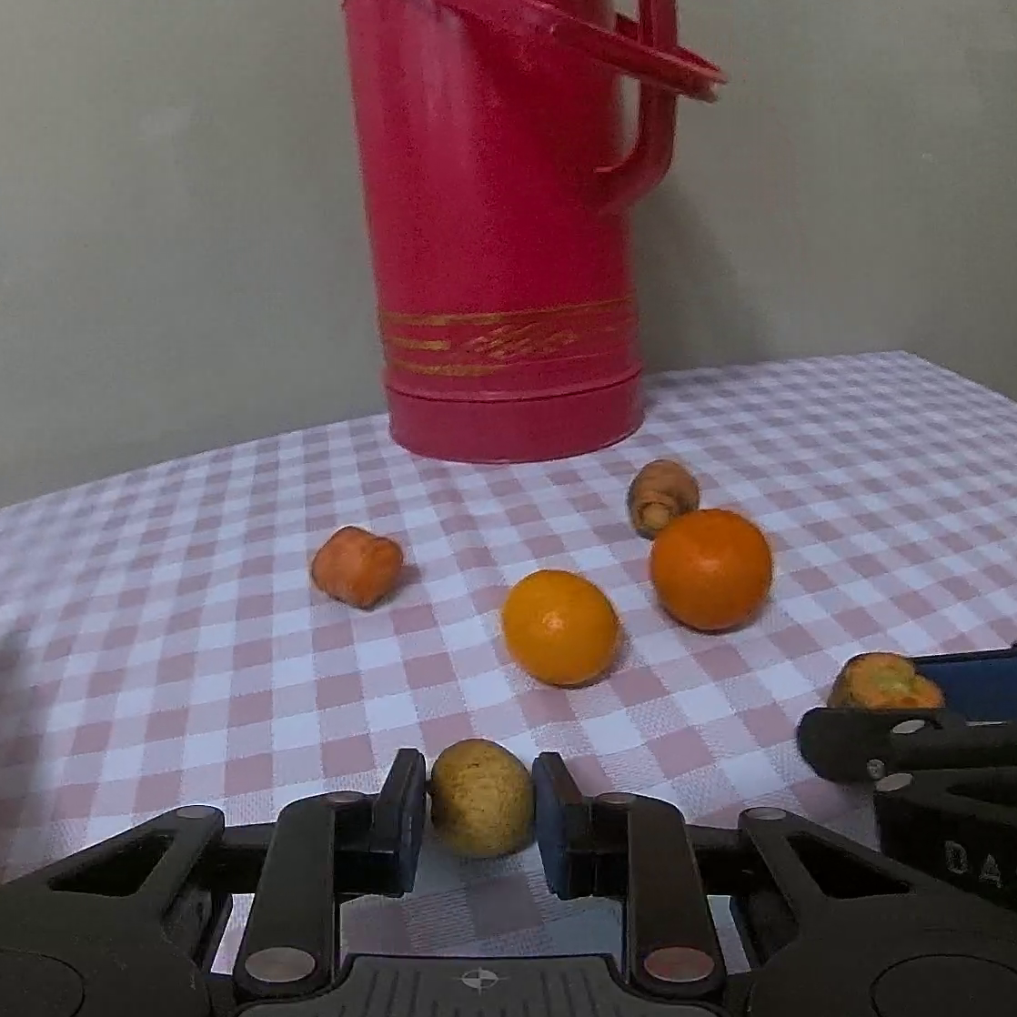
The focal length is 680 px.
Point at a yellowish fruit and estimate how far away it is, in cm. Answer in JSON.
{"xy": [482, 795], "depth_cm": 12.5}
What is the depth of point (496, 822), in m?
0.12
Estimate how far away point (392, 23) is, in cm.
23.1
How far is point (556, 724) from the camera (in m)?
0.19
